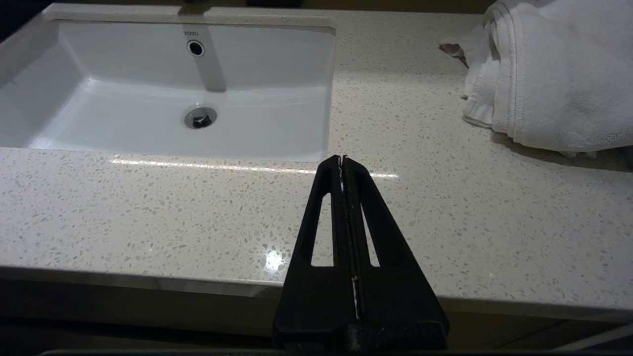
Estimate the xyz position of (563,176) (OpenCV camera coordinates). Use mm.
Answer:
(202, -2, 260)

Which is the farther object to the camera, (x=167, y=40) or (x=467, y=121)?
(x=167, y=40)

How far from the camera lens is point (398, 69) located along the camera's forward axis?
0.376 m

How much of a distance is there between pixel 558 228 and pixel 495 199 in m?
0.045

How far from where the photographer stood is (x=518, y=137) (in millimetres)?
261

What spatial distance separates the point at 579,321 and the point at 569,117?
5.90 inches

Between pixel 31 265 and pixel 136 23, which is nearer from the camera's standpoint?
pixel 31 265

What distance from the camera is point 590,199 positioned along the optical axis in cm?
24.3

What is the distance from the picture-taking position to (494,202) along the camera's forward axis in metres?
0.244

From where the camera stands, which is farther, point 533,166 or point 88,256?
point 533,166

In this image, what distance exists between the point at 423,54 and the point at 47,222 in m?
0.422

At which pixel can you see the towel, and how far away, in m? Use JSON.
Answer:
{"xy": [554, 74], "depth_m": 0.251}

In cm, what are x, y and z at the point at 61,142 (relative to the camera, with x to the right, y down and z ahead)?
(-40.2, -5.8, 49.2)

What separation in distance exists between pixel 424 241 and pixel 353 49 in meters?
0.285

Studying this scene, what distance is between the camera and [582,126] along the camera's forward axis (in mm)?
247

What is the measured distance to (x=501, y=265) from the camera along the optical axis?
20.9 cm

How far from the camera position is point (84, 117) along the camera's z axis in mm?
528

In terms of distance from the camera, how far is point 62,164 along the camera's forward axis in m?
0.291
